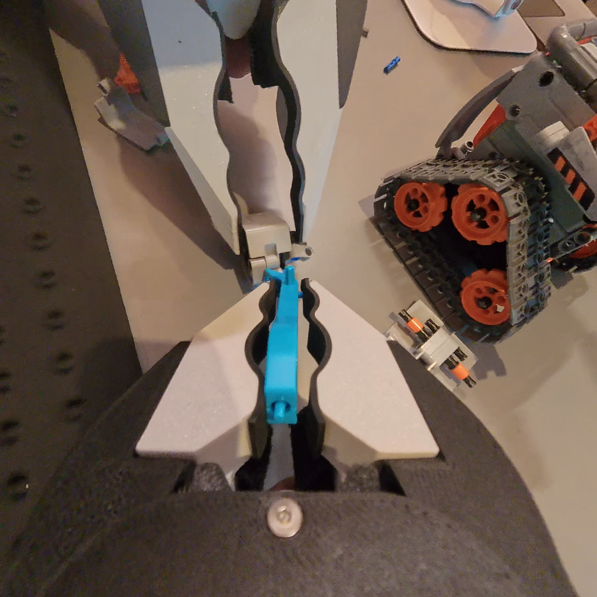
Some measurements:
Prompt: Is the loose blue pin at (x=392, y=64) out past 0.14 meters from the camera? True or false?
Response: True.

Prompt: Is the grey assembly at (x=264, y=236) out past 0.4 meters from the camera? True or false?
Response: False.

Prompt: Is the spot at pixel (x=309, y=487) out past 0.3 meters from the camera? True or false?
Response: False.

Prompt: Is the spot at pixel (x=522, y=333) out past 0.3 meters from the camera? True or false?
Response: False.

Prompt: Is the spot at pixel (x=373, y=72) out past 0.23 meters from the camera? True or false?
Response: True.

